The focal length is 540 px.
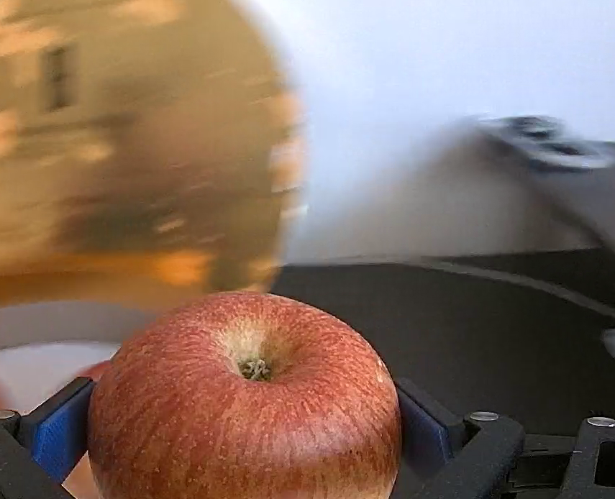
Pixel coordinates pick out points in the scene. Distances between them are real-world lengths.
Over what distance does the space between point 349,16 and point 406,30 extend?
5.3cm

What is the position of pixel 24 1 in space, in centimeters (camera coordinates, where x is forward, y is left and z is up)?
(35.0, 22.0, 20.2)

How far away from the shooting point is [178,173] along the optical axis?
0.384 meters

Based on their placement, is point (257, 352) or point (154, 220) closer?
point (257, 352)

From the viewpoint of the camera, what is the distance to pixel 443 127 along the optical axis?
49.3 centimetres

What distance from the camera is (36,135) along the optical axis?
1.208 feet

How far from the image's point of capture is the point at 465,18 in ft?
1.469

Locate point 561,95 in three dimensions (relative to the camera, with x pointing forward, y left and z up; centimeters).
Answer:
(48.6, -26.1, 15.7)

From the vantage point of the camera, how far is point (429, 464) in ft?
0.330

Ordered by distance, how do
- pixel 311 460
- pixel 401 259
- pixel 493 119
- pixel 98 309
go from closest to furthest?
pixel 311 460, pixel 98 309, pixel 493 119, pixel 401 259

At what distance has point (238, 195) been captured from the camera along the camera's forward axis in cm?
39.0

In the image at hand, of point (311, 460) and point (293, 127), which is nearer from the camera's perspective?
point (311, 460)

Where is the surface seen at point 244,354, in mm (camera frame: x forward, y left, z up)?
(109, 13, -22)

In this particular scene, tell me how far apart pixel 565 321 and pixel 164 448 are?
0.455 metres

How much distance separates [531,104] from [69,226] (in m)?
0.440

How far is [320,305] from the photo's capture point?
0.478 meters

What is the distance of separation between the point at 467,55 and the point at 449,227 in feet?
0.578

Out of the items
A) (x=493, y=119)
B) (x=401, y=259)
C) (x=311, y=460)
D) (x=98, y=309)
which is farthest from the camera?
(x=401, y=259)

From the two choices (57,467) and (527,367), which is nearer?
(57,467)

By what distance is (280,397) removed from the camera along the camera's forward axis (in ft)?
0.314

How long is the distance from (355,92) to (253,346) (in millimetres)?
400

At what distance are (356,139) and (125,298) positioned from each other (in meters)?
0.256

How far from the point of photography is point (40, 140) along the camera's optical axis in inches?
14.53
